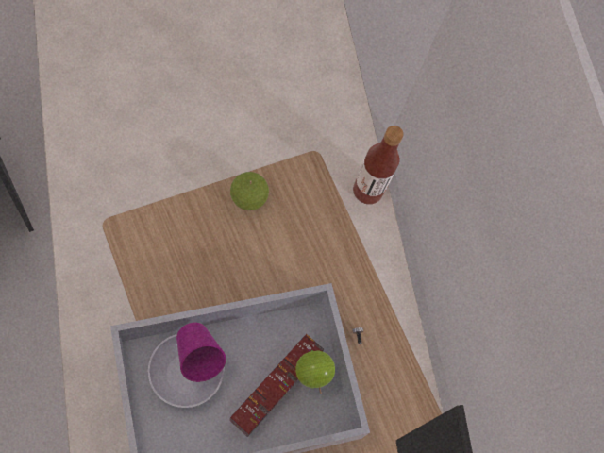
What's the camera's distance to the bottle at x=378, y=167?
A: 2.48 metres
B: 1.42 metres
B

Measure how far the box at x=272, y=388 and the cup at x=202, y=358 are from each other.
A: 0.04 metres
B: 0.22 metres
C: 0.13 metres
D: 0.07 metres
C

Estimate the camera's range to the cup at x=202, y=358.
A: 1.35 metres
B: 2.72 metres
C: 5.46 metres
A

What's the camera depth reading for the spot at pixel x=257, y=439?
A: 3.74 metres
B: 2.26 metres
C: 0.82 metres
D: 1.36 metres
D

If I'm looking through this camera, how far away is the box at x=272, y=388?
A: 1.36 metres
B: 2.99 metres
A

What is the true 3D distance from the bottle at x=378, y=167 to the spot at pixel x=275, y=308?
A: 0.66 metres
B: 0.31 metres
B

